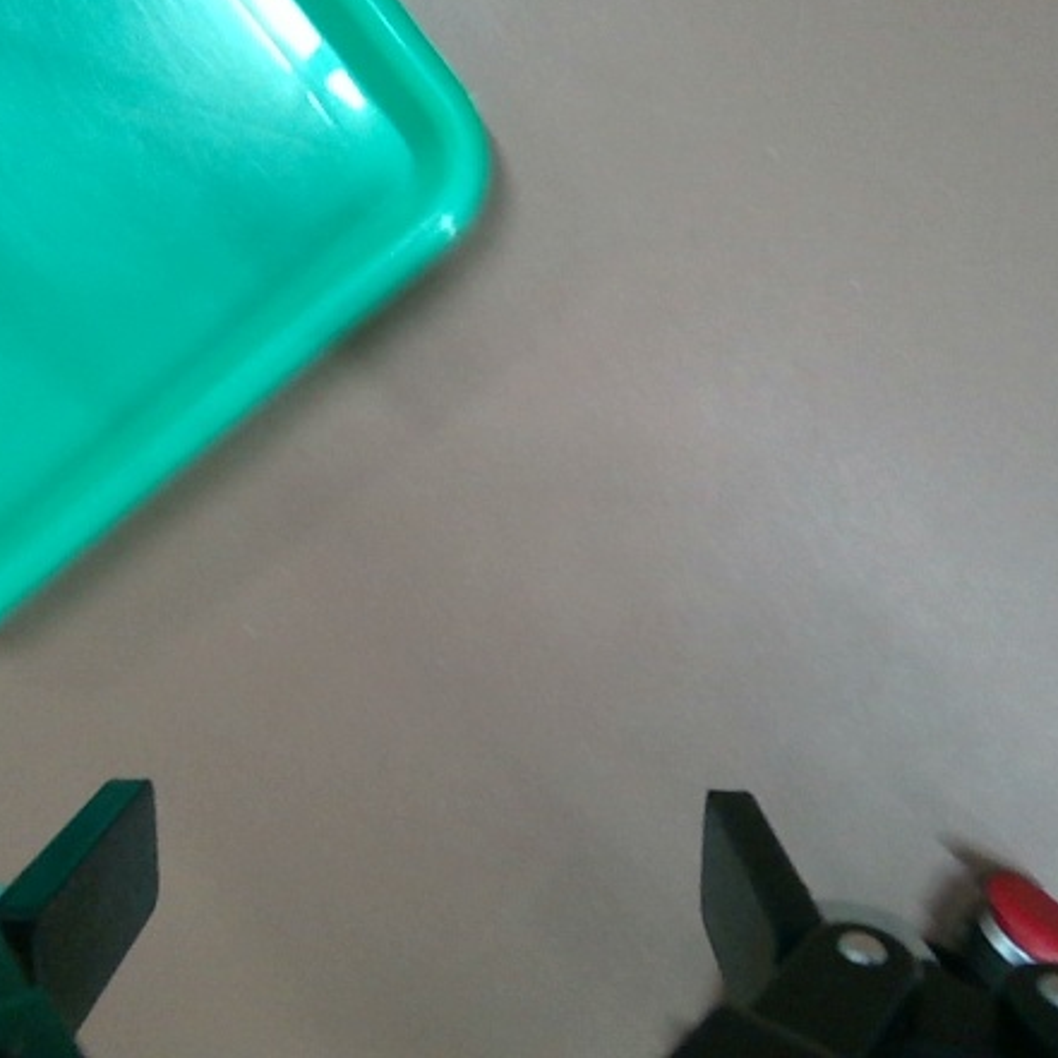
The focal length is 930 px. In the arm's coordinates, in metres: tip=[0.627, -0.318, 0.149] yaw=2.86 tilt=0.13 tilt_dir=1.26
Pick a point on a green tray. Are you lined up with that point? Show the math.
Green tray: pixel (68, 171)
Where the gripper would land: (460, 579)
Error right in the picture ≈ -0.115 m
Error up in the picture ≈ 0.132 m
Picture right, in the arm's axes = (cos(yaw), sin(yaw)) = (cos(2.86), sin(2.86)) = (-0.961, 0.278)
Picture up, in the arm's axes = (-sin(yaw), cos(yaw)) = (-0.278, -0.961)
Move = error right × picture right + error up × picture up = -0.115 × (-0.961, 0.278) + 0.132 × (-0.278, -0.961) = (0.074, -0.159) m
Target = tip + move = (0.627, -0.318) + (0.074, -0.159) = (0.701, -0.477) m
Length of the move = √(0.074² + (-0.159)²) = 0.175 m
Lined up (within 0.02 m)? 0.175 ≥ 0.02, so no
